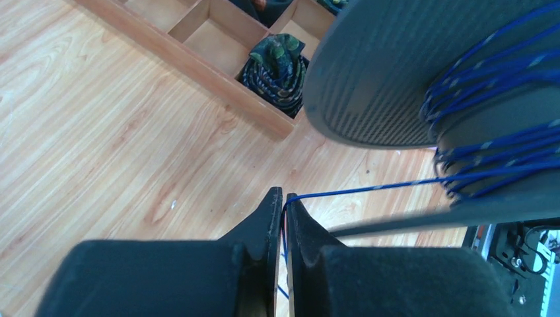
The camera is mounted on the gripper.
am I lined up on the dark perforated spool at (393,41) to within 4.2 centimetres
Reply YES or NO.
NO
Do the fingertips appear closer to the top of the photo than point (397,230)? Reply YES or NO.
YES
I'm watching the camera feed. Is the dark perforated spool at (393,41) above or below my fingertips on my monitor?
above
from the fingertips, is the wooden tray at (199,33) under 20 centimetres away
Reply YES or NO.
NO
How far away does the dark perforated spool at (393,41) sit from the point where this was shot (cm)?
9.2 centimetres
